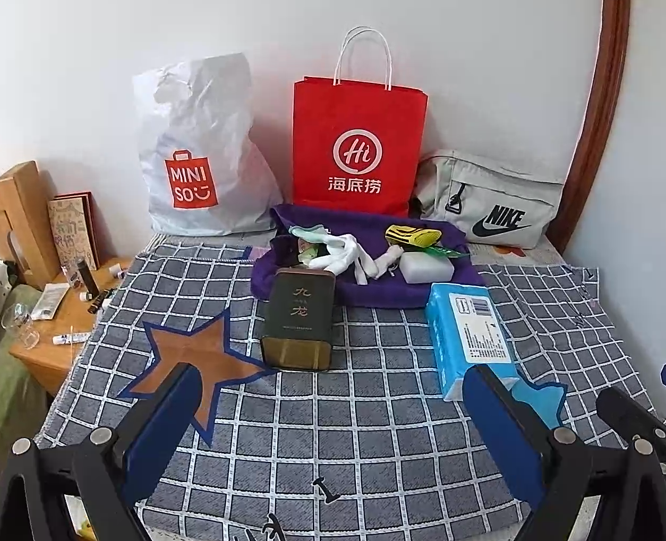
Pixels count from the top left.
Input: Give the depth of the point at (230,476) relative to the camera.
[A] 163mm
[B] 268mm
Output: [B] 268mm
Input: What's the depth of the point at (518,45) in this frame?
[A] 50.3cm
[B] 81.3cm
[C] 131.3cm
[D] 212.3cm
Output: [A] 50.3cm
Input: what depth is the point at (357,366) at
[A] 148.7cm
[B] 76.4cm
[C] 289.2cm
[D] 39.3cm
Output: [D] 39.3cm
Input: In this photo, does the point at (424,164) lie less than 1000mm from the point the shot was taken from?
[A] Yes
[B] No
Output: [A] Yes
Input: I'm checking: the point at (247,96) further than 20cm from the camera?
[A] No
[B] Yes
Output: [B] Yes
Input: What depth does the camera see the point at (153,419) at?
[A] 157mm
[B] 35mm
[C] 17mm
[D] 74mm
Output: [D] 74mm
